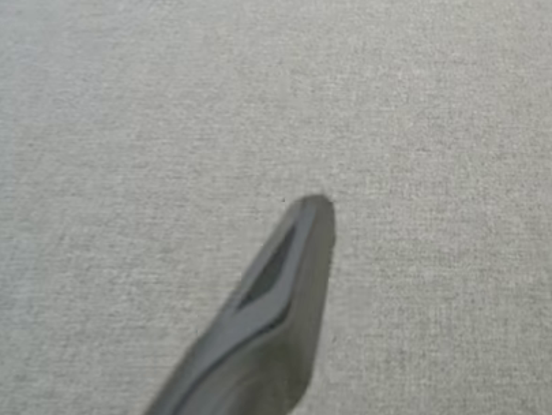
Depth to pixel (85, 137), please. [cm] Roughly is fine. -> 29 centimeters
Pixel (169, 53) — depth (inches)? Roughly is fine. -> 13 inches
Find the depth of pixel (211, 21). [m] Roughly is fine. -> 0.36 meters
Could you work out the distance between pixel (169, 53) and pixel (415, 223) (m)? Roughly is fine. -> 0.16 meters
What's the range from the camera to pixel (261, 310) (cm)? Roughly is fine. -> 9 centimeters
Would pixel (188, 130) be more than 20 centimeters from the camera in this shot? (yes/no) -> yes
